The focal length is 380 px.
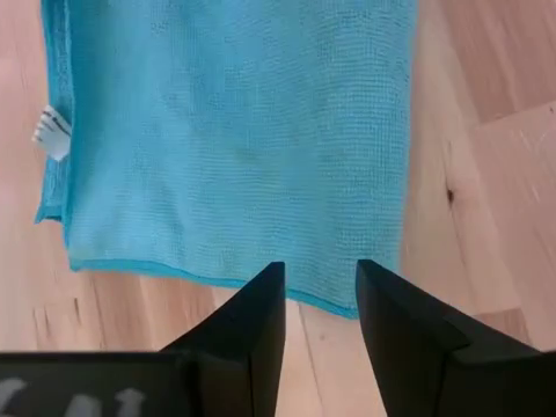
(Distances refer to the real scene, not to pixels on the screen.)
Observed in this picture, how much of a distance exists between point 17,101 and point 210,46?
0.515 ft

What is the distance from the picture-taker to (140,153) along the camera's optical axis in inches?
7.93

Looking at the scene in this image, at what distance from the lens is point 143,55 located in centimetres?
20.2

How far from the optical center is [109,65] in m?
0.211

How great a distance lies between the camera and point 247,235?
179 millimetres

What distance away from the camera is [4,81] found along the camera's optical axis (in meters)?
0.261

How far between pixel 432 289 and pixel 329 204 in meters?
0.056

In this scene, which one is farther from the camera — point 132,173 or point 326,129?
point 132,173

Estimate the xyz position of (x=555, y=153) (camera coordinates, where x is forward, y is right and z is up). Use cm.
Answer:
(14.2, 10.7, 2.1)

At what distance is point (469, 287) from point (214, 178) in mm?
123

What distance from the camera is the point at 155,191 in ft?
0.647

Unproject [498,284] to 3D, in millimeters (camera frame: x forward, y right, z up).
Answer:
(146, 88, -30)

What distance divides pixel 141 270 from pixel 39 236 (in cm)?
8.8

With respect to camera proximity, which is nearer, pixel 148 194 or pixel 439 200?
pixel 439 200

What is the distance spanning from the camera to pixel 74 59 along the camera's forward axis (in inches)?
8.39

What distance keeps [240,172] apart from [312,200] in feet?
0.127

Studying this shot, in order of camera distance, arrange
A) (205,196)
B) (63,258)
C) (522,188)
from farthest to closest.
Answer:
(63,258) > (205,196) > (522,188)

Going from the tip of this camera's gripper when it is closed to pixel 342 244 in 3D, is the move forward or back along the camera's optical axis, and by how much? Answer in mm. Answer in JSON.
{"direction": "forward", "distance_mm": 49}

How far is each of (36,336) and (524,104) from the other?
0.961ft

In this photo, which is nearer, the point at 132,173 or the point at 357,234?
the point at 357,234

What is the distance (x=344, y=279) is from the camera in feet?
0.514

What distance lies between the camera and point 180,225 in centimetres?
19.1

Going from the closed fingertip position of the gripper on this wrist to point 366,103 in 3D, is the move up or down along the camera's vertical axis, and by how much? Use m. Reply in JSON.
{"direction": "up", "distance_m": 0.064}

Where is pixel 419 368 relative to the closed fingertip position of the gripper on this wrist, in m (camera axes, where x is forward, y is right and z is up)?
(-0.044, 0.013, -0.008)

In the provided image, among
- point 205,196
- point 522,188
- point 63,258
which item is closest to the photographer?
point 522,188

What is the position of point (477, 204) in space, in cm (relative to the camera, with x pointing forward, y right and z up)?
(15.1, 8.1, 0.2)

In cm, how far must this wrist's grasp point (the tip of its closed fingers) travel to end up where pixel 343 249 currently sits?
5.1
